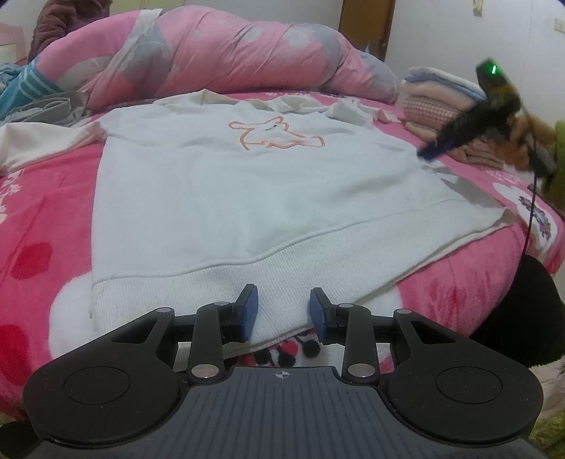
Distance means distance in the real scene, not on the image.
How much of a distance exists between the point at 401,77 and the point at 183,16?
5.714ft

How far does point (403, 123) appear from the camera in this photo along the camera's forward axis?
684mm

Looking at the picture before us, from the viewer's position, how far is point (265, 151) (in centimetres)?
33.1

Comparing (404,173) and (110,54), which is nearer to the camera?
(404,173)

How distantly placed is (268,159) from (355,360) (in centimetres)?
27.8

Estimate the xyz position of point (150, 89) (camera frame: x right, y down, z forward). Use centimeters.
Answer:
(-33.5, -36.3, 53.5)

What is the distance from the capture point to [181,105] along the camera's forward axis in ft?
1.562

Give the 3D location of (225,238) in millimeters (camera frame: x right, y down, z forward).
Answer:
(-42, 3, 188)

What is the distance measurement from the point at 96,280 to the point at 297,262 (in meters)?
0.131

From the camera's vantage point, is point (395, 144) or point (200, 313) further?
point (395, 144)

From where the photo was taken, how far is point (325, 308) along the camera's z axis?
0.108 meters

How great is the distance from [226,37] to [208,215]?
0.605 metres

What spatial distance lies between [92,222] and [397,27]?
2.321 m

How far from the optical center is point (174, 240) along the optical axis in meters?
0.177

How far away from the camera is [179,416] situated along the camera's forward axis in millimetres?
43

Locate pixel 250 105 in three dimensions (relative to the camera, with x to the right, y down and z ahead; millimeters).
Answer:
(-73, -277, 525)

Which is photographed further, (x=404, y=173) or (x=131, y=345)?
(x=404, y=173)

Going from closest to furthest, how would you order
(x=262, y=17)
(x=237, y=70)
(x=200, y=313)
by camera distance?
1. (x=200, y=313)
2. (x=237, y=70)
3. (x=262, y=17)

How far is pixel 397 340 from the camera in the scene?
8.2cm

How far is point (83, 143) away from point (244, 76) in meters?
0.463

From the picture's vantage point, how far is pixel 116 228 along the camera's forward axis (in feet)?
0.569

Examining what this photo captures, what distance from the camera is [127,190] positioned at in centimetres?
21.7

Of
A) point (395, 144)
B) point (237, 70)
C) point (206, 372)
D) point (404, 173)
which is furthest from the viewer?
point (237, 70)
